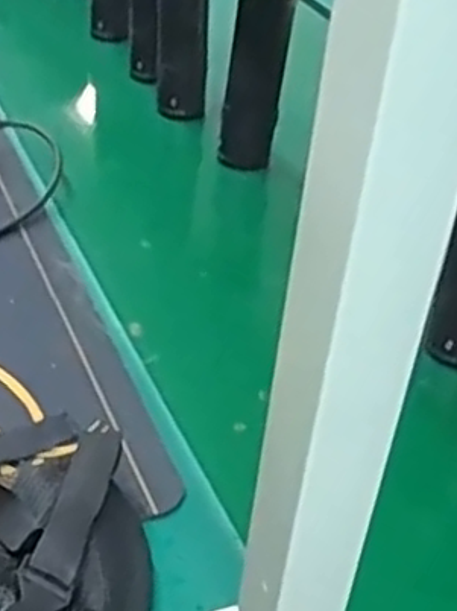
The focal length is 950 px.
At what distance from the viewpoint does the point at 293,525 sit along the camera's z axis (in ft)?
1.303

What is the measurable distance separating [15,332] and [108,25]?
674 millimetres

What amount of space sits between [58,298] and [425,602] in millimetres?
379

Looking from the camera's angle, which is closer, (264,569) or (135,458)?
(264,569)

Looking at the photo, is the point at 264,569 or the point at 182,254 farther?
the point at 182,254

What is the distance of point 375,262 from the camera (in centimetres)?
33.1

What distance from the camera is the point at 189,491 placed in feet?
1.987

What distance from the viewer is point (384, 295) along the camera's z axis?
0.341 m

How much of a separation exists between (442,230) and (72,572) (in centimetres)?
26.8

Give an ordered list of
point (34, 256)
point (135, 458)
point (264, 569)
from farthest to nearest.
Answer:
point (34, 256)
point (135, 458)
point (264, 569)

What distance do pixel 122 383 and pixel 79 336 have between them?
6.7 cm

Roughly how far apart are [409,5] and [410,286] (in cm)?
9.7

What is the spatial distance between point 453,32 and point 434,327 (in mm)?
471

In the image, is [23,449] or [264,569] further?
[23,449]

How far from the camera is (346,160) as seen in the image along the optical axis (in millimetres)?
319

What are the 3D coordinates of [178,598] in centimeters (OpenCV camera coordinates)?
(-2.8, 17.0, 54.0)

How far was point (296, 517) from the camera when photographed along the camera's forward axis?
1.293ft

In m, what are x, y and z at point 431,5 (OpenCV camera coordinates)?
(0.055, -0.081, 0.287)

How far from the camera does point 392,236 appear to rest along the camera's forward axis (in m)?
0.327

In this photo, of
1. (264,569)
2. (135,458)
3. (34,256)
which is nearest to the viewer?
(264,569)

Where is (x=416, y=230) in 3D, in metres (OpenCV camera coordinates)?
(0.061, -0.024, 0.330)

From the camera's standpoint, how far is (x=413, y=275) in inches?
13.42

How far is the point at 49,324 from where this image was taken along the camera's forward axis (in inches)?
29.35
